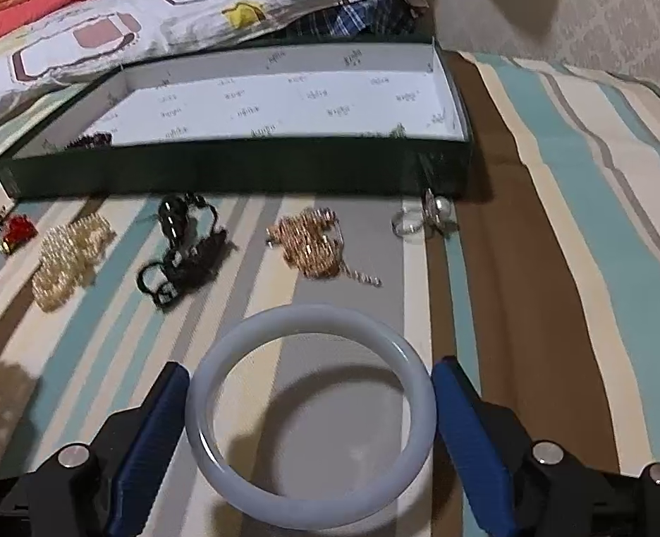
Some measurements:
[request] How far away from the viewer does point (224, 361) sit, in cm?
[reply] 12.5
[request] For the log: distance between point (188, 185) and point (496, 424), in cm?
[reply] 21.3
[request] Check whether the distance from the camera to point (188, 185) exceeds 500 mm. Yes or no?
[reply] no
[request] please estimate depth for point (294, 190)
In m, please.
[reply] 0.234
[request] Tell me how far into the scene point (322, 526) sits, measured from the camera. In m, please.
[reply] 0.092
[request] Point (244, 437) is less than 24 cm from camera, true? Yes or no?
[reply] yes
